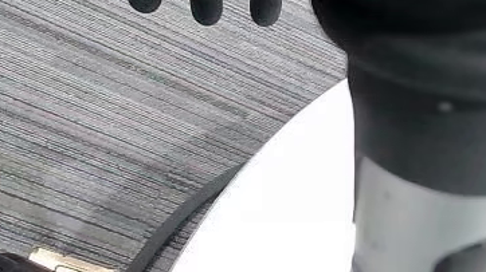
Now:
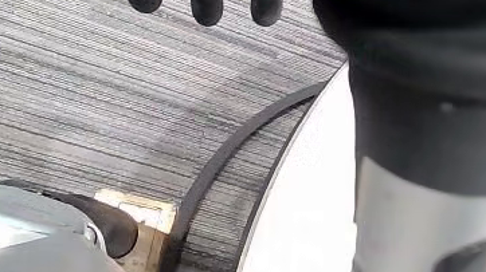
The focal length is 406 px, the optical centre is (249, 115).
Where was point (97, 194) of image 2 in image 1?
[32, 254]
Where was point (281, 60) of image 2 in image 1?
[250, 121]
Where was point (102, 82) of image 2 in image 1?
[57, 131]
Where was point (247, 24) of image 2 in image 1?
[218, 82]
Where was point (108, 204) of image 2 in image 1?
[43, 266]
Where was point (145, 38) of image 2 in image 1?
[109, 89]
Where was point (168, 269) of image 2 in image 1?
out of view
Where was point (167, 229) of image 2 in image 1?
out of view
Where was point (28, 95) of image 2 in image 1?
out of view
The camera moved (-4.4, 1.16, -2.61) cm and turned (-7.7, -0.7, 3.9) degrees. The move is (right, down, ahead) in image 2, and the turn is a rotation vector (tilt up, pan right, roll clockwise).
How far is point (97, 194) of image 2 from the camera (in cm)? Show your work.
In image 1: (32, 254)
Lens distortion: small
With the camera's turn undone = (32, 254) rotated by (7.7, 0.7, -3.9) degrees = (54, 208)
Shift in x = 54 − 97 = -43 px
Pixels from centre = 54 − 249 = -195 px
Depth = (focal length × move right − pixels from centre × move ahead) / shift = (406 × (-4.4) − (-195) × (-2.61)) / (-43) = (-1786.4 − 508.95) / (-43) = -2295.35 / (-43) = 53.4 cm
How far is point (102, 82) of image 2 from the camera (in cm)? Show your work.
In image 1: (57, 131)
Lens distortion: small
With the camera's turn undone = (57, 131) rotated by (7.7, 0.7, -3.9) degrees = (62, 89)
Shift in x = 62 − 102 = -40 px
Pixels from centre = 62 − 249 = -187 px
Depth = (focal length × move right − pixels from centre × move ahead) / shift = (406 × (-4.4) − (-187) × (-2.61)) / (-40) = (-1786.4 − 488.07) / (-40) = -2274.47 / (-40) = 56.9 cm
